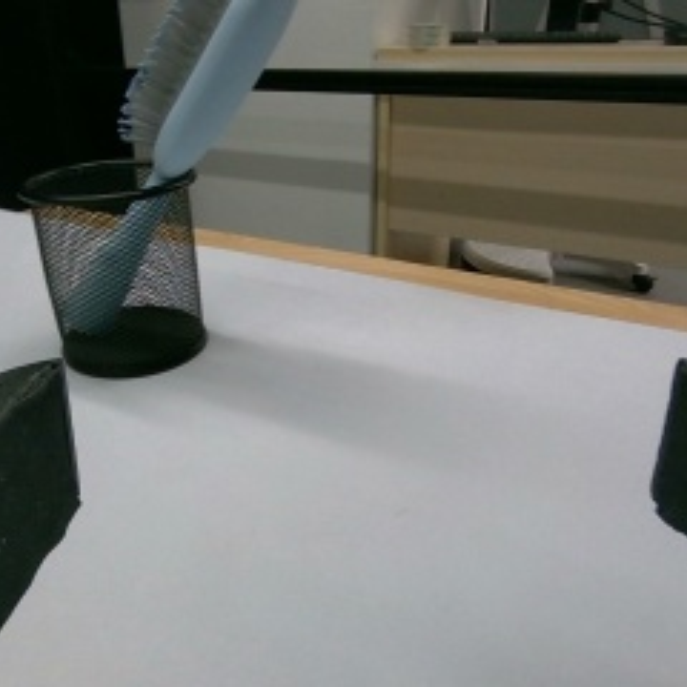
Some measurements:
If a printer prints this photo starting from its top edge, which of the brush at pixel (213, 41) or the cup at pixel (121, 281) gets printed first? The brush.
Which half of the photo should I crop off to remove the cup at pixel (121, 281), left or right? Left.
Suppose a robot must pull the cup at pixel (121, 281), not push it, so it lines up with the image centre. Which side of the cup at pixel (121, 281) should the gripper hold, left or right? Right.
